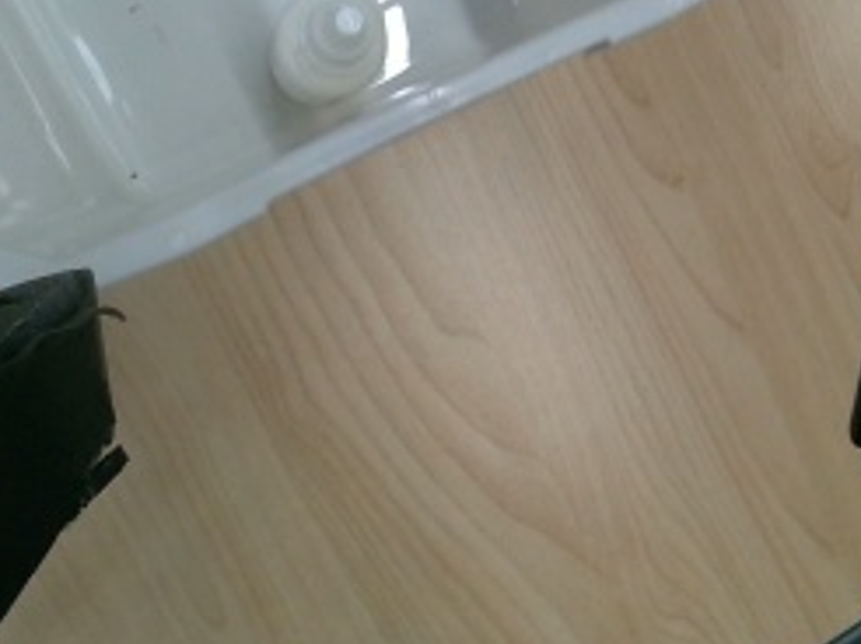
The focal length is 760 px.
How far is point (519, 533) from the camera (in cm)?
29.0
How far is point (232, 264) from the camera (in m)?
0.258
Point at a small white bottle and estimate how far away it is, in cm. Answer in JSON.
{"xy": [330, 47], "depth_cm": 25.0}
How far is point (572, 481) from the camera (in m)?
0.292
